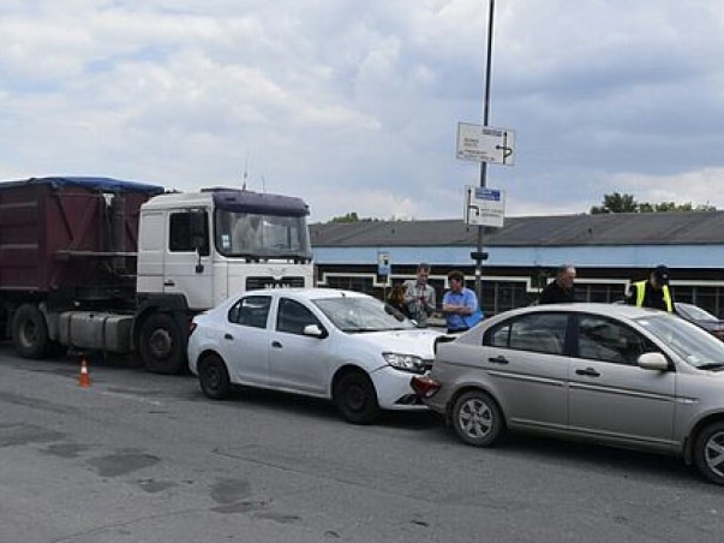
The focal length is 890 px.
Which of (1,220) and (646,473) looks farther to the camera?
(1,220)

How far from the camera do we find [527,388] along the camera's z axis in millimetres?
8250

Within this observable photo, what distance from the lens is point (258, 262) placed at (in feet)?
45.1

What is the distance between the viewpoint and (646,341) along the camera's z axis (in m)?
7.76

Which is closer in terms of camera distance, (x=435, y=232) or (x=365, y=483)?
(x=365, y=483)

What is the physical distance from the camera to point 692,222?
3800 centimetres

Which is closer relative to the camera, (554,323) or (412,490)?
(412,490)

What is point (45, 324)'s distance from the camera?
1590cm

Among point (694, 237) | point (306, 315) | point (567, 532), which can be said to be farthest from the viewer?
point (694, 237)

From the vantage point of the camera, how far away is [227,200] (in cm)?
1352

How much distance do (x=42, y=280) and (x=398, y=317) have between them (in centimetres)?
750

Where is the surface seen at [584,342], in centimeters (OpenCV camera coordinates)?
(202, 65, 811)

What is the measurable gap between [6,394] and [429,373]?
5986 millimetres

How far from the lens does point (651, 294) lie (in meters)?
10.8

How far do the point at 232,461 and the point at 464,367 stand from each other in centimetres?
245

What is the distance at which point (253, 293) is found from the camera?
37.0 ft

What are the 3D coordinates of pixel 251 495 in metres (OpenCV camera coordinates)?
(-0.84, 1.69, 6.68)

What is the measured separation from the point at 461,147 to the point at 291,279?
339cm

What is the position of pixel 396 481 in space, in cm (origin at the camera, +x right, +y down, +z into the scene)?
(28, 170, 720)

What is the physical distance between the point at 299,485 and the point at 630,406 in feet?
9.57

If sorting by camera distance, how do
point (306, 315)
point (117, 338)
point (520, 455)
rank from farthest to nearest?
1. point (117, 338)
2. point (306, 315)
3. point (520, 455)

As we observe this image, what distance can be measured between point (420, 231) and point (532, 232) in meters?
7.11

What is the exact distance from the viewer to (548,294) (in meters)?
10.6
